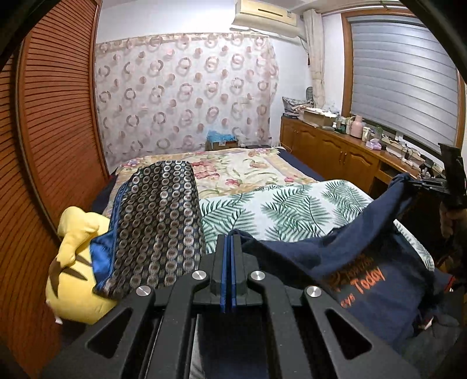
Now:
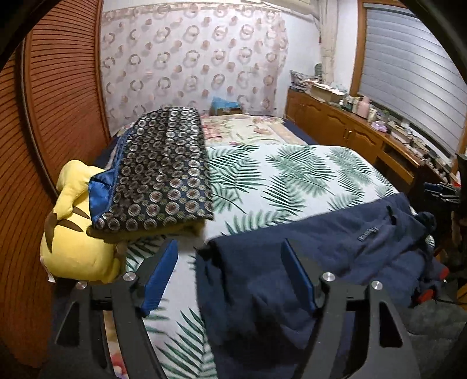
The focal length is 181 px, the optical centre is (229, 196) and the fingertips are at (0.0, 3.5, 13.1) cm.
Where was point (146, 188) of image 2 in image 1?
[145, 258]
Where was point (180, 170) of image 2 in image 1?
[175, 238]
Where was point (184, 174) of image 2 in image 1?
[180, 242]
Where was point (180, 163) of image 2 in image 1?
[175, 230]
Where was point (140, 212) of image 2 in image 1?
[140, 283]
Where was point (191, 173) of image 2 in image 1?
[186, 242]
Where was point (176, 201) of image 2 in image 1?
[173, 272]
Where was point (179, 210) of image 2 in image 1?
[177, 282]
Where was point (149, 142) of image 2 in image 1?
[143, 203]
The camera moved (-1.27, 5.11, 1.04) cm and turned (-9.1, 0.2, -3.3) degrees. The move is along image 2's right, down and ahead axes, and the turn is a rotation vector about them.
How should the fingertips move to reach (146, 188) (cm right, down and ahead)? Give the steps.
Same point in image 1: (145, 258)
Lens distortion: too large to triangulate
Depth ≈ 21.3 cm
Right of the camera ≈ -10.5 cm
Down from the camera ≈ -1.0 cm
From the fingertips = (right, down, depth) - fingertips = (-10.5, -1.0, 21.3) - (0.0, 3.5, 13.1) = (-10.5, -4.5, 8.2) cm
Between the fingers? no
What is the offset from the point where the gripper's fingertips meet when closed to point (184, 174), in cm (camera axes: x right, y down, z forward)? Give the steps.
Same point in image 1: (180, 242)
Lens distortion: too large to triangulate
Depth ≈ 23.2 cm
Right of the camera = (x - centre x) * depth / focal length = (184 - 229) * 23.2 / 181 = -5.8 cm
Down from the camera = (y - centre y) * depth / focal length = (174 - 196) * 23.2 / 181 = -2.8 cm
From the fingertips = (right, down, depth) - fingertips = (-5.8, -2.8, 23.2) - (0.0, 3.5, 13.1) = (-5.8, -6.3, 10.1) cm
Between the fingers? no
